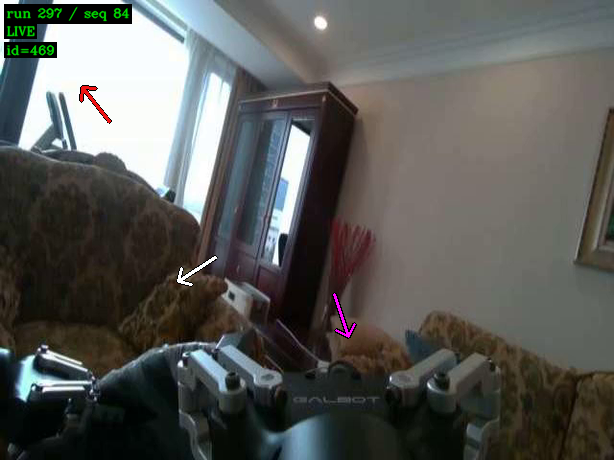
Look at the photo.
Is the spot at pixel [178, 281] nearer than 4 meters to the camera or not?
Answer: Yes.
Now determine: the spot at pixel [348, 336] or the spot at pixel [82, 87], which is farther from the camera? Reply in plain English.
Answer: From the camera's viewpoint, the farther of the spot at pixel [348, 336] and the spot at pixel [82, 87] is the spot at pixel [82, 87].
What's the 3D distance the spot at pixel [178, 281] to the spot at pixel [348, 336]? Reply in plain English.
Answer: The Euclidean distance from the spot at pixel [178, 281] to the spot at pixel [348, 336] measures 1.07 meters.
